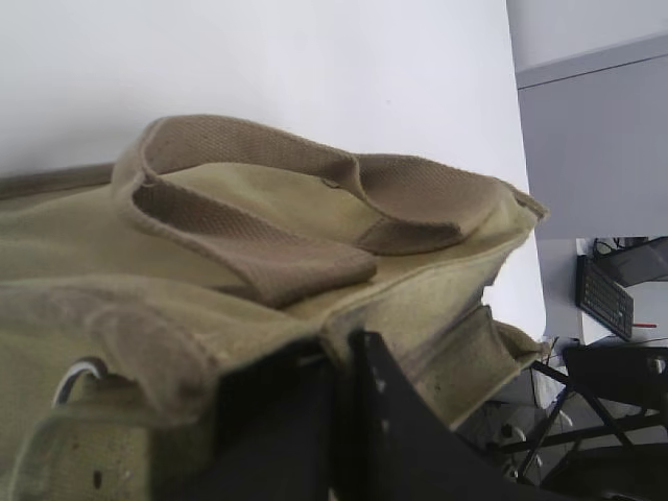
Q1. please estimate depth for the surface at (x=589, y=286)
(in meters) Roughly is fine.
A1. 1.17

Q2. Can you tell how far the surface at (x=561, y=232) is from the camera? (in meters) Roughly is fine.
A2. 0.91

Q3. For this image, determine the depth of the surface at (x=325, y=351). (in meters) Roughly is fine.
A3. 0.10

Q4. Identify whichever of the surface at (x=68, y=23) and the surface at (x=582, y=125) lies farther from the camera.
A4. surface at (x=582, y=125)

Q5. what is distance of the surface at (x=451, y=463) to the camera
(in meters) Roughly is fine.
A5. 0.07

